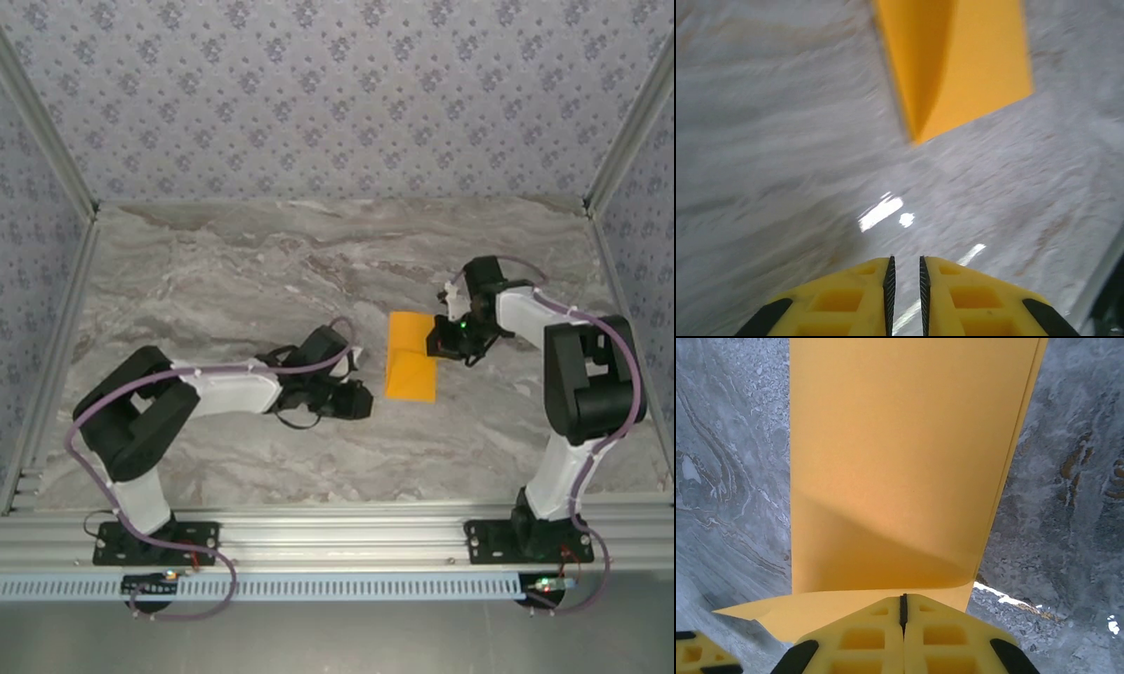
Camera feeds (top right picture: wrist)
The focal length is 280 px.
What lateral and vertical jog brings the TCP onto the line toward the paper at pixel <970, 63>?

Move the gripper 30 millimeters to the right and 61 millimeters up.

Distance the end effector must still advance to come level with the paper at pixel <970, 63>?

Something like 70 millimeters.

